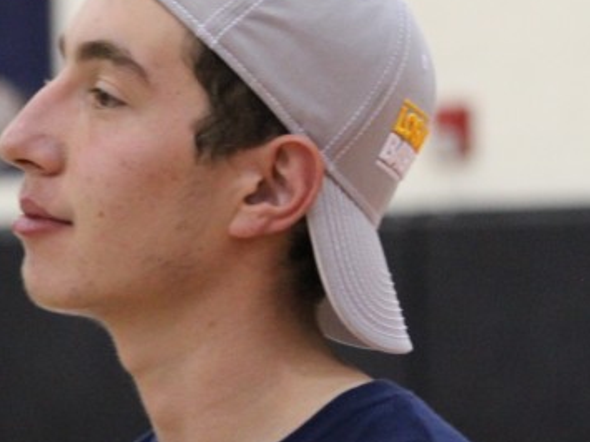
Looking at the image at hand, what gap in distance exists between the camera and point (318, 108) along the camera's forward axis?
3.40m

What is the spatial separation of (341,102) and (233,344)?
226 millimetres

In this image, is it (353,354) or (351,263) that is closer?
(351,263)

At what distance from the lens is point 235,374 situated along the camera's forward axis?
3.41 metres

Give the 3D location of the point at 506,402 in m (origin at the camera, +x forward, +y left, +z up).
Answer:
(10.46, -0.55, -0.47)

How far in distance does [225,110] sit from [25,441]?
819 cm

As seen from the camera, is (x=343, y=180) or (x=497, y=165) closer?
(x=343, y=180)

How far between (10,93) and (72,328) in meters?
0.87

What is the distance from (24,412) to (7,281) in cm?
39

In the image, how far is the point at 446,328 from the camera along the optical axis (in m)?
10.6

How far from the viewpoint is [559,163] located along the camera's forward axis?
1058 cm

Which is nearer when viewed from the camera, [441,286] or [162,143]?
[162,143]

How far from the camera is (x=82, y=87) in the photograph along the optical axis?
3.46 meters

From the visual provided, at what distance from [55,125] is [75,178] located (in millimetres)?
67

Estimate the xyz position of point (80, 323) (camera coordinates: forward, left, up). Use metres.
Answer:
(11.32, 0.60, -0.29)

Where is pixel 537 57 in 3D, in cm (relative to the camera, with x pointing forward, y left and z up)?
(1067, -64, 43)

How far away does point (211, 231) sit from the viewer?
135 inches

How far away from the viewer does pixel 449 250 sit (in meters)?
10.5

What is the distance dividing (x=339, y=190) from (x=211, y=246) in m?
0.12

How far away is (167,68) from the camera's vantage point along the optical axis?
11.1 feet

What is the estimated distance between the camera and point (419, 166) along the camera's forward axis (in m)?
10.8
